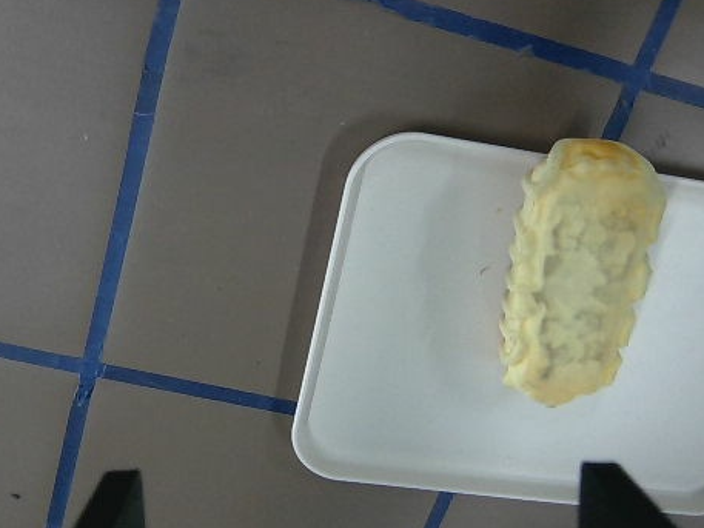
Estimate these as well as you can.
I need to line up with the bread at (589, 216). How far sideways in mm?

122 millimeters right.

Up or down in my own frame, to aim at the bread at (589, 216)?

Up.

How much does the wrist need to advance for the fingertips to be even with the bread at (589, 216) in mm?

183 millimeters.

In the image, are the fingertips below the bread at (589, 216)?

Yes.

